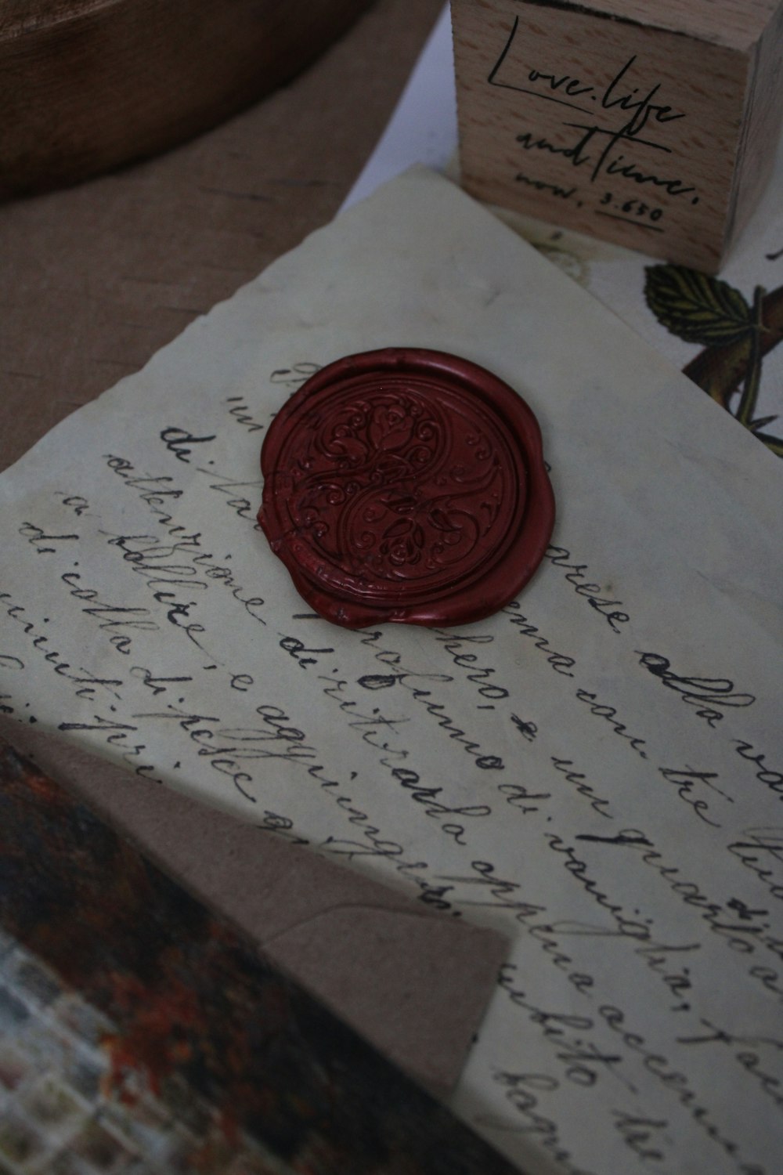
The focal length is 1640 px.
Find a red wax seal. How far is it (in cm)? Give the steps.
Pixel: (406, 489)
Edges: (261, 453), (552, 526)
Size in pixels = √((552 - 261)² + (526 - 453)²) = 300 px
True size ≈ 3.0 cm
Distance from the camera = focal length · true size / size in pixels = 1640 · 3.0 / 300 = 16.4 cm
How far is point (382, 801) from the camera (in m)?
0.156
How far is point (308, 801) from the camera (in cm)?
15.7
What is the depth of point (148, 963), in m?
0.149
